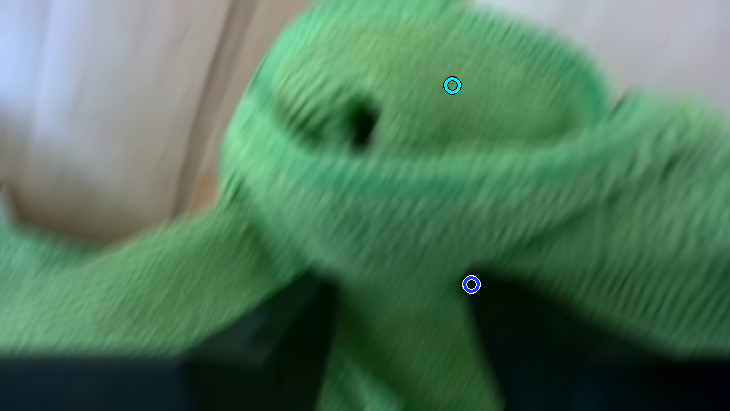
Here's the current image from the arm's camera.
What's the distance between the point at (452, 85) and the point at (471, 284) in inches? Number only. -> 1.9
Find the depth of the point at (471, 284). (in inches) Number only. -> 3.7
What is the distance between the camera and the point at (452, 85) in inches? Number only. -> 3.0
